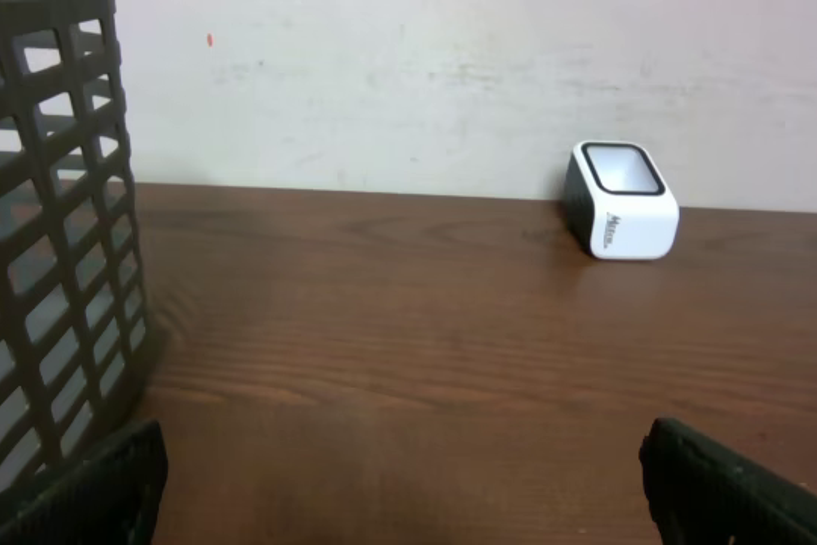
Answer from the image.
1. Tell me which way, left or right, the TCP should go for the dark grey plastic basket at 32,342.
left
2. Robot self-check: advance 7.8 inches in gripper direction; still short of the dark grey plastic basket at 32,342?
no
